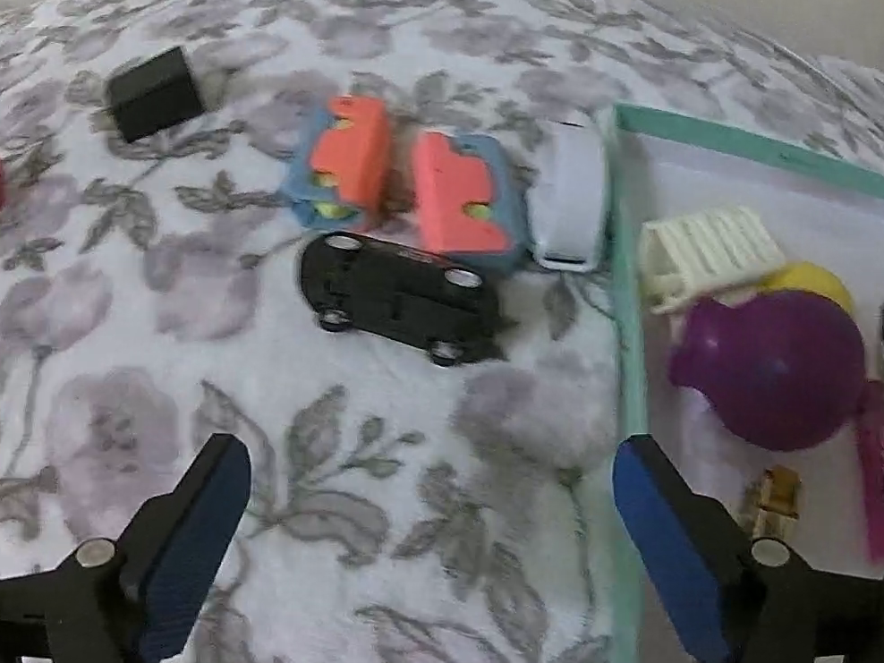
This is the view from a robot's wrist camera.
Question: Is the width of the black car-like toy seen at (412, 297) shorter than 0.074 meters?
Answer: Yep.

Question: is the black car-like toy seen at (412, 297) left or right of the purple bulb-shaped toy seen at (780, 366) in this picture?
Answer: Left.

